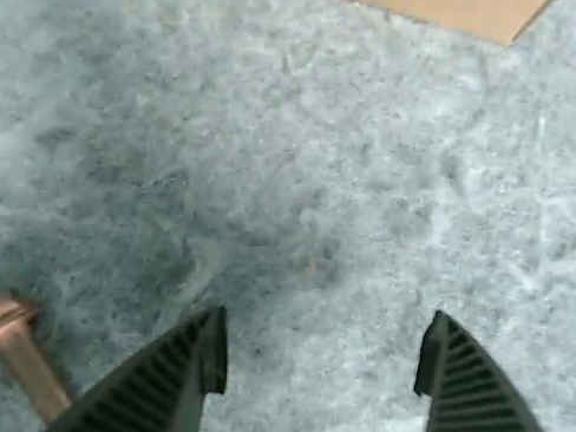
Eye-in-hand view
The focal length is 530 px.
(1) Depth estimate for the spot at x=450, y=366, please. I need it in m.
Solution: 0.108m.
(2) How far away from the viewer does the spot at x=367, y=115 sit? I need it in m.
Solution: 0.183m.
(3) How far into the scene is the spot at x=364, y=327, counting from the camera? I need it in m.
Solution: 0.164m.
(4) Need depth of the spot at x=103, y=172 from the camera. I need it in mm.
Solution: 168mm.
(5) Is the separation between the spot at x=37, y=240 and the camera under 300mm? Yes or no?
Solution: Yes.
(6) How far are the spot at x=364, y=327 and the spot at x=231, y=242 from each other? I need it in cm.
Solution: 4.8cm.
